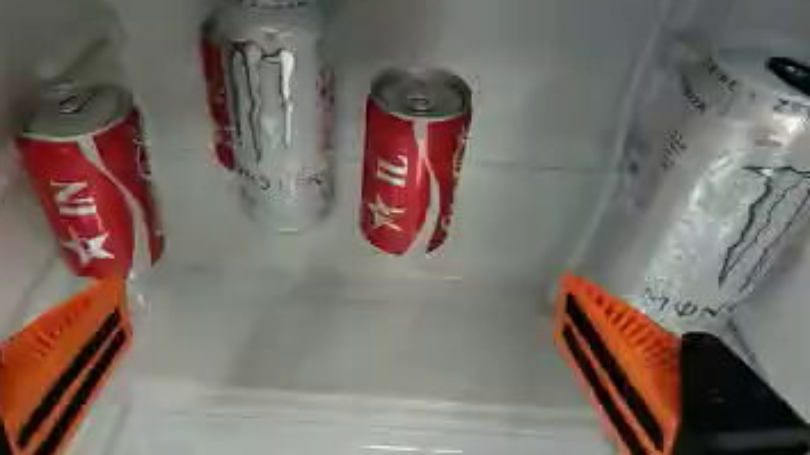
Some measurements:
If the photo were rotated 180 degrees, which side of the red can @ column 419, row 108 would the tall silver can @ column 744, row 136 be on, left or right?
left
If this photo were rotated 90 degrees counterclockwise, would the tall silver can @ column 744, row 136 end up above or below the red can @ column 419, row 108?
above
